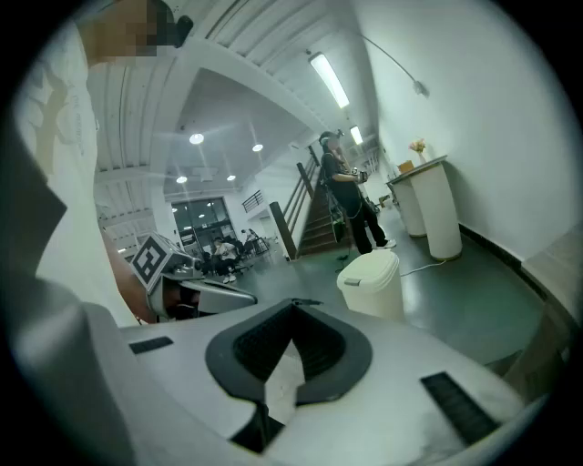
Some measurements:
From the lens, the surface at (263, 288) is about 2.1 m away.
Comparing the surface at (348, 282) and the surface at (242, 151), the smaller distance from the camera belongs to the surface at (348, 282).
Measured from the camera, the surface at (325, 116) is 2.6 m away.
